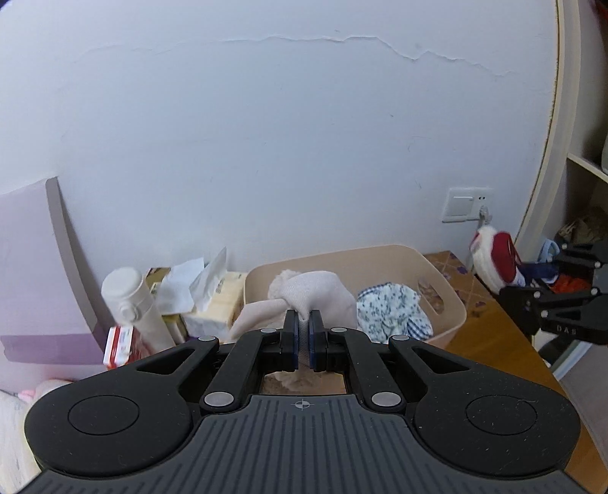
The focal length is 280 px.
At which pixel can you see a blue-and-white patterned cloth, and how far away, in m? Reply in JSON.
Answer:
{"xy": [391, 312], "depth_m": 0.378}

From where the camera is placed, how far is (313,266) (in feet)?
1.513

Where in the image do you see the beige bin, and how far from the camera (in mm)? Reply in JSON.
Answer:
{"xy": [448, 300], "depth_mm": 396}

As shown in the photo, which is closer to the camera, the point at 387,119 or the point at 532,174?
the point at 387,119

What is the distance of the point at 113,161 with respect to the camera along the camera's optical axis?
14.66 inches

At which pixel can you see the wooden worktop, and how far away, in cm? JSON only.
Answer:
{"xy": [490, 334], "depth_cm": 45.0}

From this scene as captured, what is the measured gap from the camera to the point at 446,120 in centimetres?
47.6

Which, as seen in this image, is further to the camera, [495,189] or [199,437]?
[495,189]

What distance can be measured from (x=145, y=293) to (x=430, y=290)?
0.435 m

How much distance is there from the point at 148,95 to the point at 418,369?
0.457 m

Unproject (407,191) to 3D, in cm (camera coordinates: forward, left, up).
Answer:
(55.2, -21.9, 11.8)

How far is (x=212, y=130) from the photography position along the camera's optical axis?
39.7 cm

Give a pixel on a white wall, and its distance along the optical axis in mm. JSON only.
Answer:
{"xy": [288, 144], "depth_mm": 443}

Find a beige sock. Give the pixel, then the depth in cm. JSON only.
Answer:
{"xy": [322, 296], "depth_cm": 14.5}

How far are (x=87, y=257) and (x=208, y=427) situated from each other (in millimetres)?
568

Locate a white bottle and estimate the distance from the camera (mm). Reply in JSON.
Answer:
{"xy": [133, 304], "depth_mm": 295}

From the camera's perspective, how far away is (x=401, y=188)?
1.786ft

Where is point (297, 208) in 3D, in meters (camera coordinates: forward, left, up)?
(0.514, 0.008, 0.074)

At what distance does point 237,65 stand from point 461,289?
61.6 cm

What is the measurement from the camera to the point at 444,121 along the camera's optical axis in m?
0.476

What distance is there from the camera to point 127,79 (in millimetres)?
308

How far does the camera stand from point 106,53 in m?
0.269

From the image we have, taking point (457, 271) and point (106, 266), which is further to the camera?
point (457, 271)
